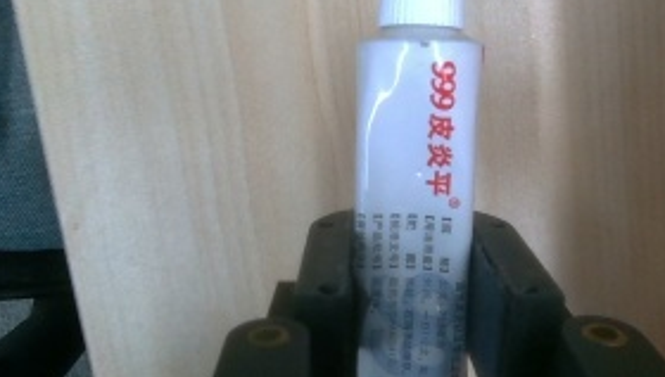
> Need depth of the white ointment tube seen at (416, 148) from the camera. Measure in cm.
8.1 centimeters
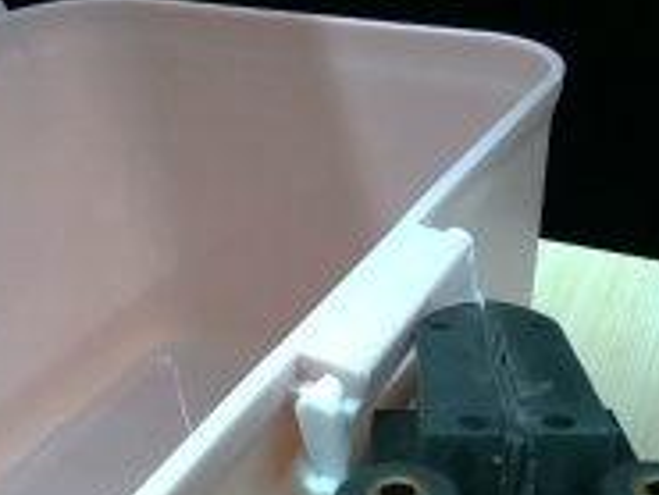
> Need depth of the box seen at (26, 243) from the camera. Measure in cm.
24.3 centimeters
